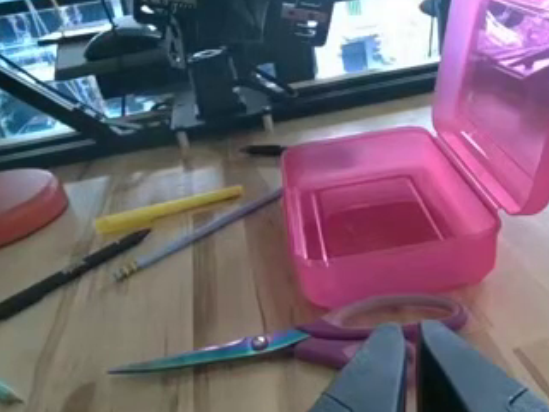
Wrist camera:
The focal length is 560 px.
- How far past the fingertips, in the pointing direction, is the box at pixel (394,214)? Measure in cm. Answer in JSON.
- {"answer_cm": 34.6}
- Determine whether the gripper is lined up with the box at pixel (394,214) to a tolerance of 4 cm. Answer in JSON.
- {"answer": false}
